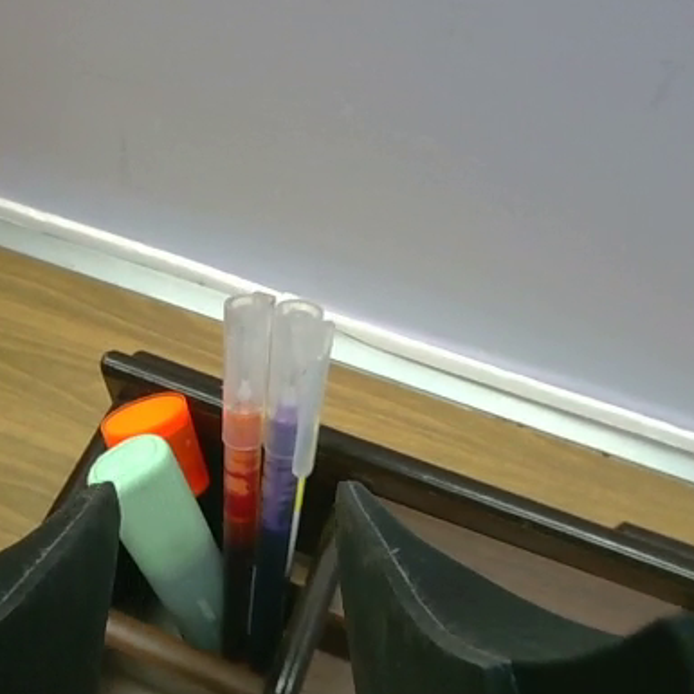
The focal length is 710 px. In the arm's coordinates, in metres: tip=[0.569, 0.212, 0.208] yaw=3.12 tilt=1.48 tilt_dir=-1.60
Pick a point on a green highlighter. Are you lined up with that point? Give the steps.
Green highlighter: at (166, 538)
Where the gripper would land if lowered straight down: (228, 630)
Offset right in the image ≈ -0.016 m
Offset up in the image ≈ 0.014 m
Image right, in the arm's axes = (cos(yaw), sin(yaw)) = (cos(3.12), sin(3.12)) = (-1.000, 0.022)
Image up, in the arm's axes = (-sin(yaw), cos(yaw)) = (-0.022, -1.000)
Move = offset right * image right + offset up * image up = -0.016 * (-1.000, 0.022) + 0.014 * (-0.022, -1.000) = (0.016, -0.014) m
Goal = tip + move = (0.569, 0.212) + (0.016, -0.014) = (0.585, 0.198) m
Distance to move = sqrt(0.016^2 + (-0.014)^2) = 0.021 m
Lined up (within 0.02 m)? 0.021 >= 0.02, so no
